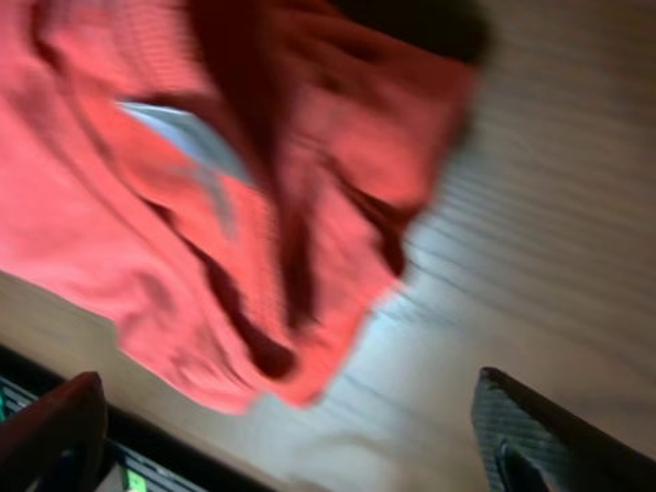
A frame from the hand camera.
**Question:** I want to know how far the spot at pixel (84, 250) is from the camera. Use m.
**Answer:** That's 0.157 m.

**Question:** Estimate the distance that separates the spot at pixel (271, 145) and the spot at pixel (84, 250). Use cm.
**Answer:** I'd say 8.6 cm.

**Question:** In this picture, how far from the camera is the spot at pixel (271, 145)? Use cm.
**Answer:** Depth: 12.6 cm.

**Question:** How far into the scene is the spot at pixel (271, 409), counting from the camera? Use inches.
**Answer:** 10.3 in.

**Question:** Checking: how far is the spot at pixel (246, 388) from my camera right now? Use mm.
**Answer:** It's about 170 mm away.

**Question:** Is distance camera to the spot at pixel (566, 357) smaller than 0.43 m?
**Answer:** yes

